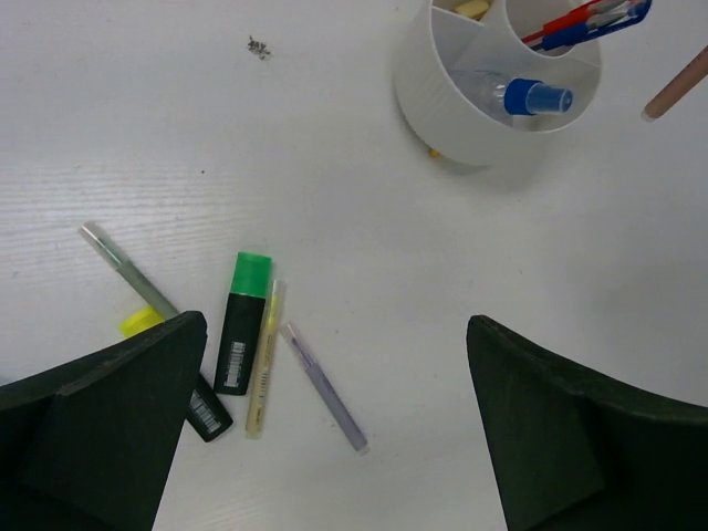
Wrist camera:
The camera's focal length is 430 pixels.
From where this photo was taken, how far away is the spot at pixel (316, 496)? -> The spot at pixel (316, 496) sits about 32.8 cm away.
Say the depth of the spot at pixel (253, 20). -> The camera is 36.3 cm from the spot at pixel (253, 20).
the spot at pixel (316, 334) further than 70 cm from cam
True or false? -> false
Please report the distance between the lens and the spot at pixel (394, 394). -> Roughly 35.3 cm from the viewpoint.
